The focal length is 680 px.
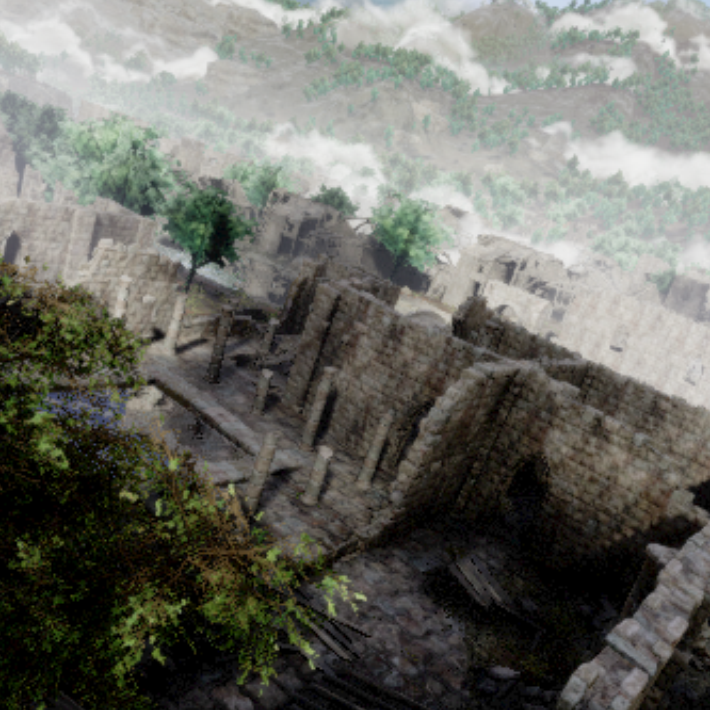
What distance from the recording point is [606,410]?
114 feet

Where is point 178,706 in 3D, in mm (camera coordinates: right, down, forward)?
(-3976, 7951, 14929)

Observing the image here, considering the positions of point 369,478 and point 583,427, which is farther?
point 369,478

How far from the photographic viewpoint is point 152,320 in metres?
38.0

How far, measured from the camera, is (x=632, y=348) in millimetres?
72294

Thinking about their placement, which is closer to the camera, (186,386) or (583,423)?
(583,423)

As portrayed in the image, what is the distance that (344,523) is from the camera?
25317 millimetres

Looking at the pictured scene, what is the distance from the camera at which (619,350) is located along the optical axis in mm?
78347

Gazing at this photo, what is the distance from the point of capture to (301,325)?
47.0m

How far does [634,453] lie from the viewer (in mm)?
24816

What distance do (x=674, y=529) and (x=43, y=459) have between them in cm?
2298

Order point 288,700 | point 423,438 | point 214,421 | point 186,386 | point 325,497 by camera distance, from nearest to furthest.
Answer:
point 288,700 < point 423,438 < point 325,497 < point 214,421 < point 186,386

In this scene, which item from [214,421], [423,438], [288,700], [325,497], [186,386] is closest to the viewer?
[288,700]

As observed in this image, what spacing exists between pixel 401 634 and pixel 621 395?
19772 millimetres

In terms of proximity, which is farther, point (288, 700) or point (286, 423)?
point (286, 423)

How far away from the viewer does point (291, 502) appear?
25522 millimetres

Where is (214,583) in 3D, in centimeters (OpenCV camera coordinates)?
(-118, 192, 561)

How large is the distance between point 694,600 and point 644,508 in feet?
41.3

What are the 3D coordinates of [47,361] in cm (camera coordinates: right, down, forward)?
(-325, 9, 727)

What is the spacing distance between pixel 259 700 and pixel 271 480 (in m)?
11.3

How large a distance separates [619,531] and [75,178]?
54150 millimetres

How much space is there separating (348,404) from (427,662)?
15210mm

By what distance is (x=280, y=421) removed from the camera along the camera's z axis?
3280cm
